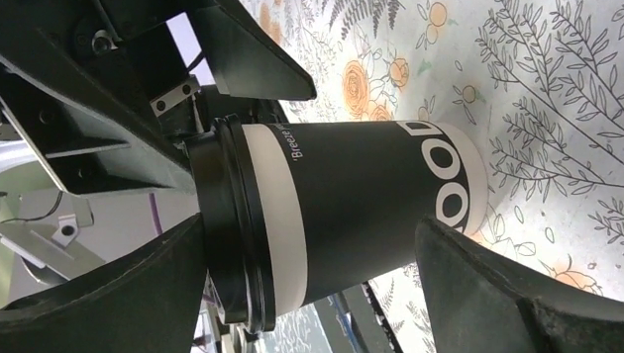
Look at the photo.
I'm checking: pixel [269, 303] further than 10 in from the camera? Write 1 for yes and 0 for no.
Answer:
0
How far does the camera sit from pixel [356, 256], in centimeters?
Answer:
Roughly 15.5 cm from the viewpoint.
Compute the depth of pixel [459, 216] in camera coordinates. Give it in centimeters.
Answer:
Roughly 17.8 cm.
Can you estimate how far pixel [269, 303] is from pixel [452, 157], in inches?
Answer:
I get 3.7 in.
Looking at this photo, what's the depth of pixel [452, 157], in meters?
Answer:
It's about 0.177 m away.
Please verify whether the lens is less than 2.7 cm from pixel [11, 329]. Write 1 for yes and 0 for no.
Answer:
0
